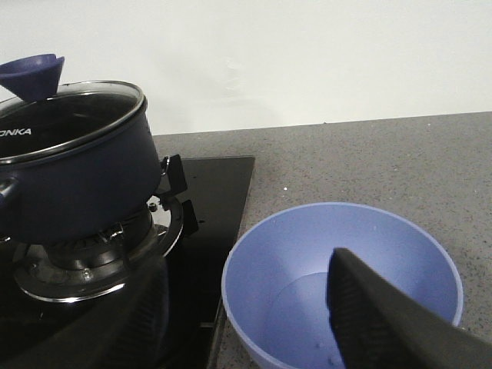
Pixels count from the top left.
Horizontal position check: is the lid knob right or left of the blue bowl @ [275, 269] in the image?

left

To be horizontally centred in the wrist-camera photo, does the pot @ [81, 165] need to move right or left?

right

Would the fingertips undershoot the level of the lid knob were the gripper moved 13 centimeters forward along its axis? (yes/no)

yes

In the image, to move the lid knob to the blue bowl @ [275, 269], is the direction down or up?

down

